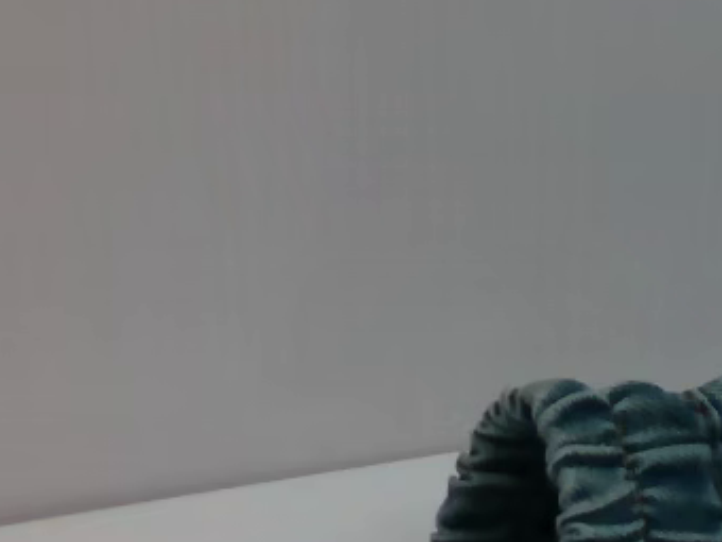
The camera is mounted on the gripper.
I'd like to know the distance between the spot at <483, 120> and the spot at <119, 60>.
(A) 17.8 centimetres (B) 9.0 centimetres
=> (B)
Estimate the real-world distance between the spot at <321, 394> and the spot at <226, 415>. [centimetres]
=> 2.6 centimetres
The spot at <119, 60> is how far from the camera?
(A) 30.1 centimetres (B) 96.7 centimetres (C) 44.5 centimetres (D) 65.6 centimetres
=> (A)
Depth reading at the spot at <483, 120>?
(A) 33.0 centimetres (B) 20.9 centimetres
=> (A)
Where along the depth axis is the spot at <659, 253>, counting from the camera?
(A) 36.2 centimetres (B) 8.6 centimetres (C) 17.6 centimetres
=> (A)
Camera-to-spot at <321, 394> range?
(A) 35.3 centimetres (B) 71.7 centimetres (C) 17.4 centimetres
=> (A)
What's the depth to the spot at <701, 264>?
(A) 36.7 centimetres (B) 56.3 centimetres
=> (A)
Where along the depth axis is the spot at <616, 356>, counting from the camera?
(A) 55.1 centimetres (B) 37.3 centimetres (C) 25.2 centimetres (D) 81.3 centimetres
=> (B)
